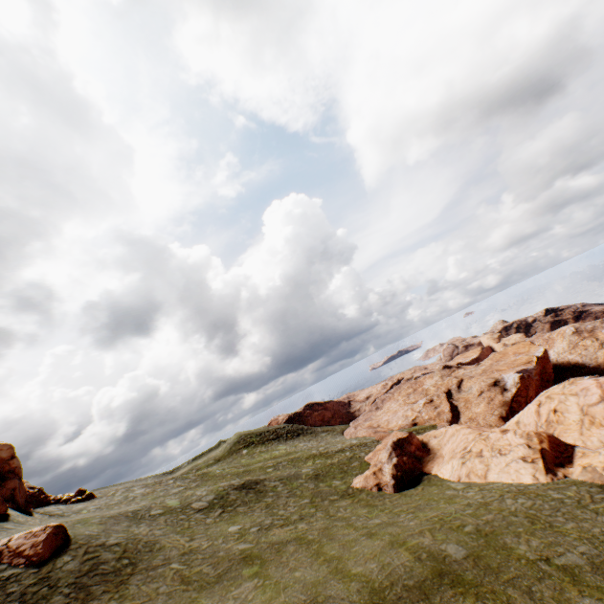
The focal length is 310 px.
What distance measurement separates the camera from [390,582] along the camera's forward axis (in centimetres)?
1213

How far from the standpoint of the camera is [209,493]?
27760 mm

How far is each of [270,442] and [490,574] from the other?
171 feet

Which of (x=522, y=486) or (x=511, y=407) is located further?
(x=511, y=407)

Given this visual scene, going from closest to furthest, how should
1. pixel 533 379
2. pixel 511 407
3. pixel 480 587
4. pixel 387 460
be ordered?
pixel 480 587
pixel 387 460
pixel 511 407
pixel 533 379

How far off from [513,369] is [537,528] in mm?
38714

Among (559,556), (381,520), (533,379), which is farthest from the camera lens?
(533,379)

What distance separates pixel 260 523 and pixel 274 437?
40.6 metres

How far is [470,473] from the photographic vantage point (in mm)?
24451

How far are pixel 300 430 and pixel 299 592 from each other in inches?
2073

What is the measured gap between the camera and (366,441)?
1751 inches

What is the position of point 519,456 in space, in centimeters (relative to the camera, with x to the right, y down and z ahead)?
(1590, 1135, 2237)

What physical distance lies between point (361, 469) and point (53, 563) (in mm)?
25817

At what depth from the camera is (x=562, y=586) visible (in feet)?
35.2

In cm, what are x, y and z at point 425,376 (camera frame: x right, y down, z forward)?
(3092, 1896, 7664)

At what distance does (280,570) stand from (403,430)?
120 ft

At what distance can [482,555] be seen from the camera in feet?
42.0

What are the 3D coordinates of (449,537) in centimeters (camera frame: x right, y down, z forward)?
(696, 1117, 1442)

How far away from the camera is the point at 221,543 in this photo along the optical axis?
19011mm

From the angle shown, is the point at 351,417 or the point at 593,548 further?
the point at 351,417

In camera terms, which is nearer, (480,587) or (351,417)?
(480,587)

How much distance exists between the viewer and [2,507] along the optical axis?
2479cm

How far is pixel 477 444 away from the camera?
2708cm
